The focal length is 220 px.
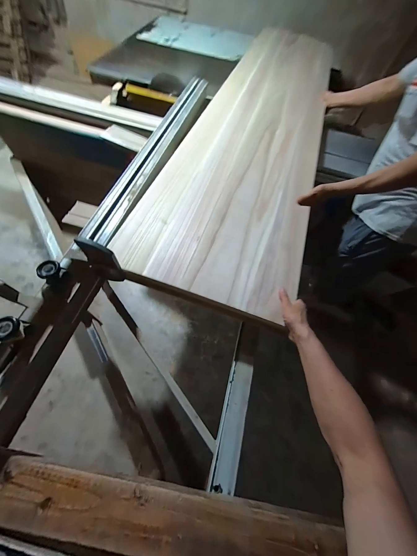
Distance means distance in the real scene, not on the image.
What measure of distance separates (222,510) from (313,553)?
187 millimetres

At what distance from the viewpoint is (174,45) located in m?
1.692

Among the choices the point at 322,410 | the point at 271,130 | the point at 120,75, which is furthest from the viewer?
the point at 120,75

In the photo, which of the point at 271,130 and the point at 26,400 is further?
the point at 271,130

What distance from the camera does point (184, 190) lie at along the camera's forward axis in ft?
2.548

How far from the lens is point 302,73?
1.397 m

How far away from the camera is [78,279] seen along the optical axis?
57.7cm

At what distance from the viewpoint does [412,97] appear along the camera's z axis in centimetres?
67.1

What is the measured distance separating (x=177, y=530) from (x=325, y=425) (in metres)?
0.353

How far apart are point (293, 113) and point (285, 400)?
1593mm

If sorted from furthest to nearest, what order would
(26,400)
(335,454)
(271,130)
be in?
1. (271,130)
2. (26,400)
3. (335,454)

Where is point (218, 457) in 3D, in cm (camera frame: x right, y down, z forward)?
(2.5, 43.1, 52.2)

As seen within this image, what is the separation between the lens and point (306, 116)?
1137 mm

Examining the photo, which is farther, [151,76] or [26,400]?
[151,76]

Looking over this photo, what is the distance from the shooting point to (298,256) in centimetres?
68.5

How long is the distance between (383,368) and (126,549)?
2008 millimetres

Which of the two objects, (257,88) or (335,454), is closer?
(335,454)

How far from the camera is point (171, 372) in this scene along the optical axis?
1.398 m

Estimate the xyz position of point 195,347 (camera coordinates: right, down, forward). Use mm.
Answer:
(-87, 467, 1468)

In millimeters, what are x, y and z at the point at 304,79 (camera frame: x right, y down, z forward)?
(601, -1247, 1367)

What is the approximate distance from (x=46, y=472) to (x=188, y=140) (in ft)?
3.735

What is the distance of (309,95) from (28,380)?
5.947ft

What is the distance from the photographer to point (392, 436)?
1.556 m
